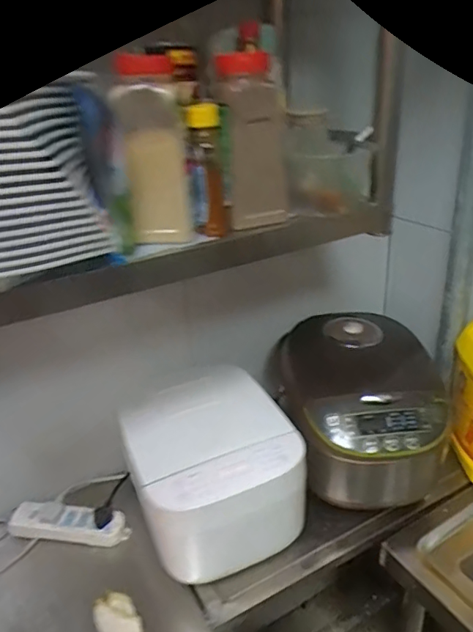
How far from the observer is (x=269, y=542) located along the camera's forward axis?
73.8cm

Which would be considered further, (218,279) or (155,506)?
(218,279)

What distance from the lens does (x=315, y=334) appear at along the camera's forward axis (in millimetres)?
950

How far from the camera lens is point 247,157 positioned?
651 mm

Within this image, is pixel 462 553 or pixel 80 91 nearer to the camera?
pixel 80 91

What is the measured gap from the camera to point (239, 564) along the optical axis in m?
0.736

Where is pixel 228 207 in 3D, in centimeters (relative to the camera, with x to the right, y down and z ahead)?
(-1.1, -14.2, 66.0)

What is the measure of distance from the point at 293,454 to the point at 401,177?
743 mm

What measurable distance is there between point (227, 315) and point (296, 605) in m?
0.982

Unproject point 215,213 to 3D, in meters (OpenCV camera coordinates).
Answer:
(-0.027, -0.132, 0.650)

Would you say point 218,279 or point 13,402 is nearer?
point 13,402

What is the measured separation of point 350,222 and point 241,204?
0.175 meters

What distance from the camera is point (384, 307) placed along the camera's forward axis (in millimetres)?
1288

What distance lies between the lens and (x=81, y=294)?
1.846 feet

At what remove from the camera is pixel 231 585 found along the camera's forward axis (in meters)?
0.739

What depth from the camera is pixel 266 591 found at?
0.739 m

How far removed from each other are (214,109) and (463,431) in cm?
69.0

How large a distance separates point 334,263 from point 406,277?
22.1 cm

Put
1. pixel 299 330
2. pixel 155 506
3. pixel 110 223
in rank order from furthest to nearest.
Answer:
pixel 299 330 → pixel 155 506 → pixel 110 223

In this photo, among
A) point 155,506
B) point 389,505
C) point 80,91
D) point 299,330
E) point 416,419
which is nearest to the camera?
point 80,91

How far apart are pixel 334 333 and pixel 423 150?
0.510 metres

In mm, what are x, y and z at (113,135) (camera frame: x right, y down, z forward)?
(-140, -205, 569)

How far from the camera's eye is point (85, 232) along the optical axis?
53.4 cm
